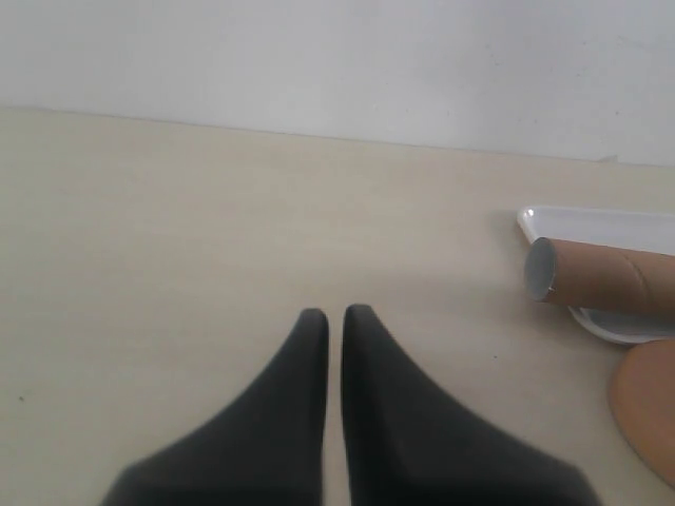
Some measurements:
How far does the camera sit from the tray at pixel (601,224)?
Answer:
approximately 53.6 centimetres
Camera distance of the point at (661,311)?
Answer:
approximately 38.1 centimetres
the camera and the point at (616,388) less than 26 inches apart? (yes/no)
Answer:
yes
